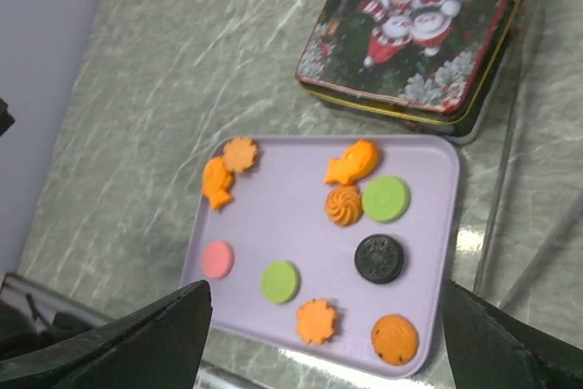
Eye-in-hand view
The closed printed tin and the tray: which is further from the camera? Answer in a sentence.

The more distant is the tray.

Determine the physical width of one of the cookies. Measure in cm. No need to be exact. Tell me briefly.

Approximately 4 cm.

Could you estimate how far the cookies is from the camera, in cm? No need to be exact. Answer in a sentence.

The camera is 42 cm from the cookies.

